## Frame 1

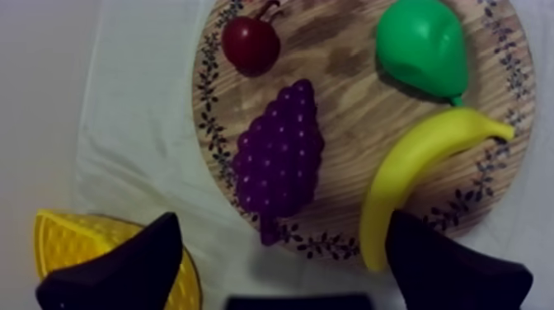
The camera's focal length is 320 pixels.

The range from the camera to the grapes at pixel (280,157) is 245 mm.
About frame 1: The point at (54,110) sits 397 mm from the camera.
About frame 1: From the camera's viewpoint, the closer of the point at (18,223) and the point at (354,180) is the point at (354,180).
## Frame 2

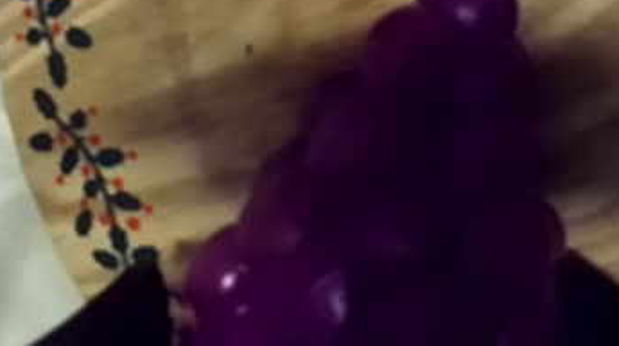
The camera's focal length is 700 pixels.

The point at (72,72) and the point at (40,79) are 11 mm apart.
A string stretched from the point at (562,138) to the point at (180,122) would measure 88 mm.
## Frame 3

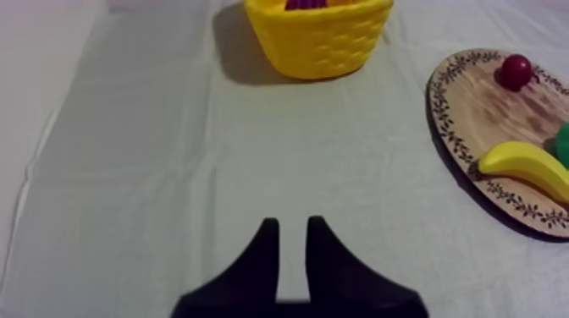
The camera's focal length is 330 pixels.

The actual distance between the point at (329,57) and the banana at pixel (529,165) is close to 270 mm.
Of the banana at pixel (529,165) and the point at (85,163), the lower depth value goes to the banana at pixel (529,165).
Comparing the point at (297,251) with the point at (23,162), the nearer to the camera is the point at (297,251).
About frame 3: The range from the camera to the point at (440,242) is 286 mm.
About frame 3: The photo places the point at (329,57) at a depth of 381 mm.
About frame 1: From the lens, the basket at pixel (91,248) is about 421 mm away.
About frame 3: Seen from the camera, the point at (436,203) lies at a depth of 311 mm.
